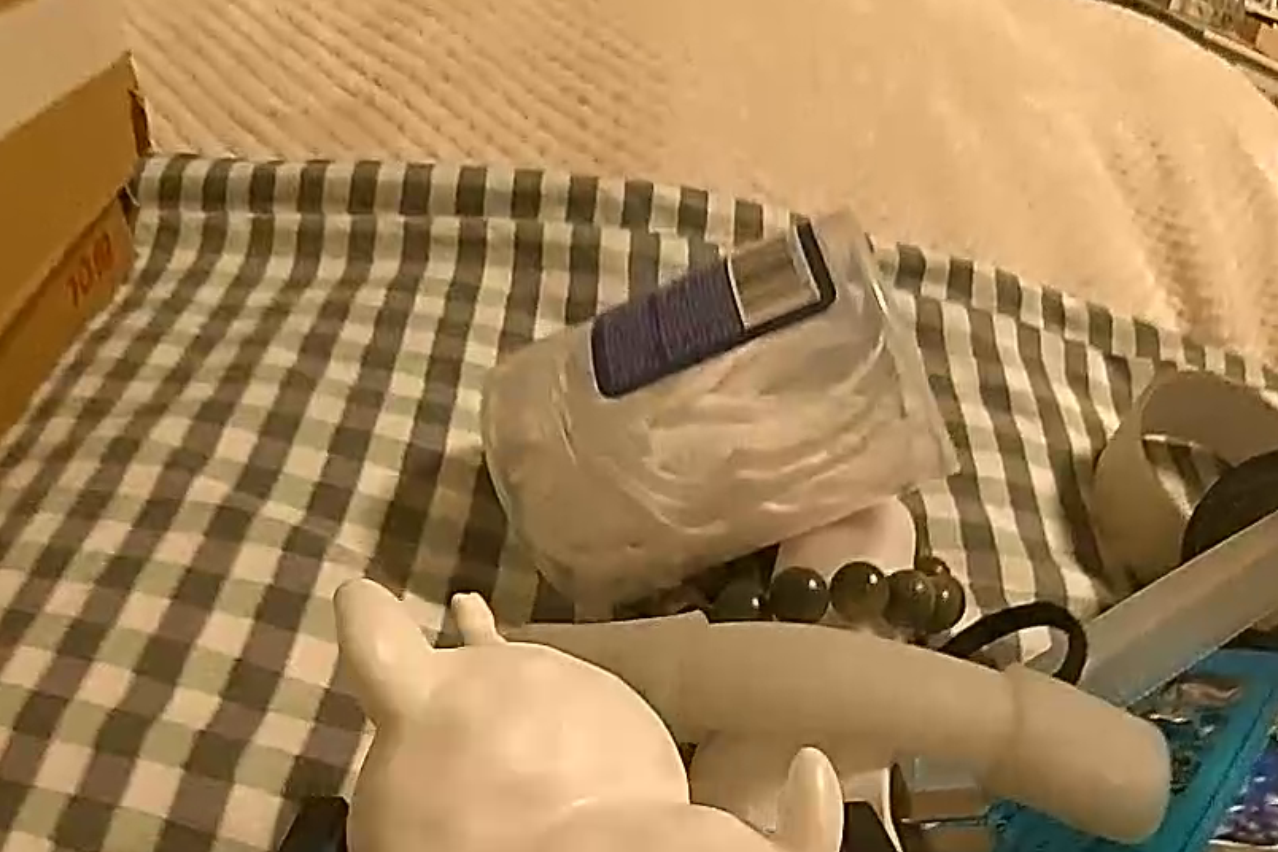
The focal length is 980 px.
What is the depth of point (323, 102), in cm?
33.3
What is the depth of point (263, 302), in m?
0.277
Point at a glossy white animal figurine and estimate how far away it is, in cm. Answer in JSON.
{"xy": [511, 755], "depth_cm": 10.4}
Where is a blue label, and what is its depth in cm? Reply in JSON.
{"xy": [709, 313], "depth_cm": 18.1}
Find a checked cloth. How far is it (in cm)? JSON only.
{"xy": [243, 372], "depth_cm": 24.8}
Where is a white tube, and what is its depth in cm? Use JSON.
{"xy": [876, 700], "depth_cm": 15.1}
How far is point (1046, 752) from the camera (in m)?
0.146
